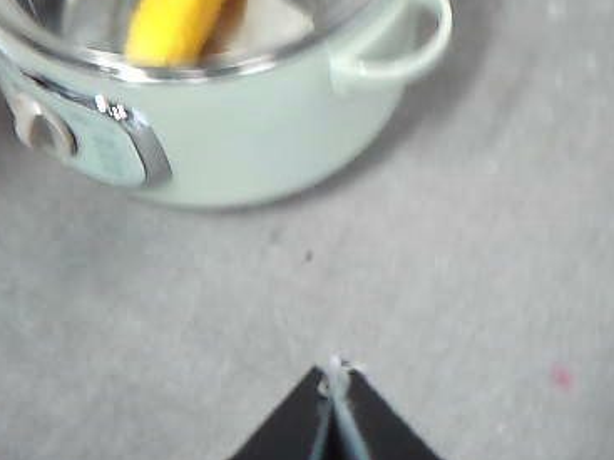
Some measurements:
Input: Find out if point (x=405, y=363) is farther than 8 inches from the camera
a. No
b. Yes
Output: b. Yes
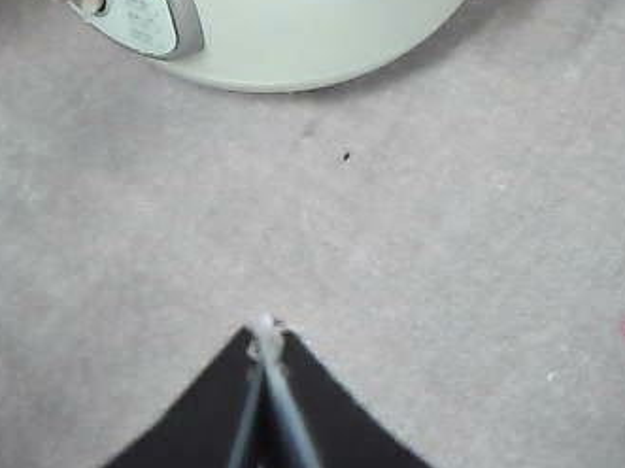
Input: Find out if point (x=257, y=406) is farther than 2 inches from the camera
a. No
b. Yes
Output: b. Yes
